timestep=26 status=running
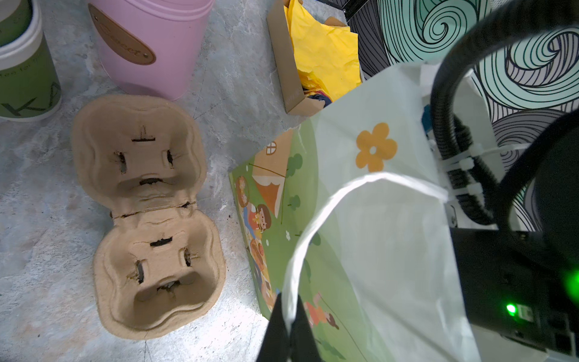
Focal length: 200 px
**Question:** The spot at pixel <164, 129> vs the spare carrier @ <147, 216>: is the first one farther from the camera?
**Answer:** yes

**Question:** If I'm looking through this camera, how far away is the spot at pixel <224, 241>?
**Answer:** approx. 29.7 cm

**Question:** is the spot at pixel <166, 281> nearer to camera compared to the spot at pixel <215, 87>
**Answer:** yes

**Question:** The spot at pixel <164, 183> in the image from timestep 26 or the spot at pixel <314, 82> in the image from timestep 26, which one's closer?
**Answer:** the spot at pixel <164, 183> in the image from timestep 26

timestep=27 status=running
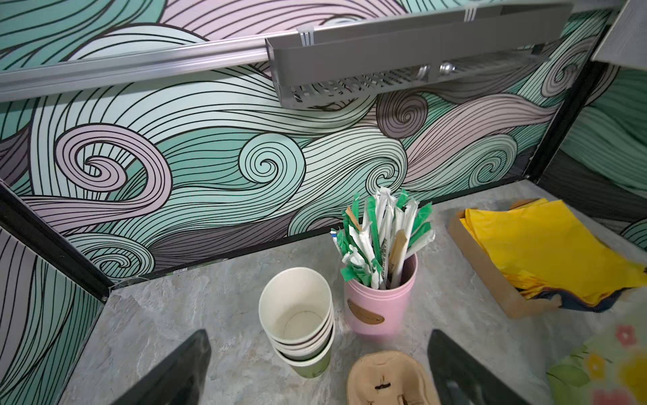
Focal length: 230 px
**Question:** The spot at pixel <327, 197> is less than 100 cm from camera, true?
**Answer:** yes

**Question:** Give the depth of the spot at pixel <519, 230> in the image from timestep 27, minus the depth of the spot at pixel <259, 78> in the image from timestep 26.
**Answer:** 8.4 cm

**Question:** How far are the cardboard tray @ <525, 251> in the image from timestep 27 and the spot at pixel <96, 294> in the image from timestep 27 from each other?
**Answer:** approx. 92.5 cm

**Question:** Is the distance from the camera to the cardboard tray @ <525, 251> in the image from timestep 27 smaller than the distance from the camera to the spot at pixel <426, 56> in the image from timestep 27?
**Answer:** no

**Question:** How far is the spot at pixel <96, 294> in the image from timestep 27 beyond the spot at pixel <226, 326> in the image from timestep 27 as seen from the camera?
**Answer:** approx. 9.2 cm

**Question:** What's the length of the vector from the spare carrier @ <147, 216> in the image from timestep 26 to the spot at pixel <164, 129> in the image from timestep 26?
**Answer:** approx. 9.8 cm

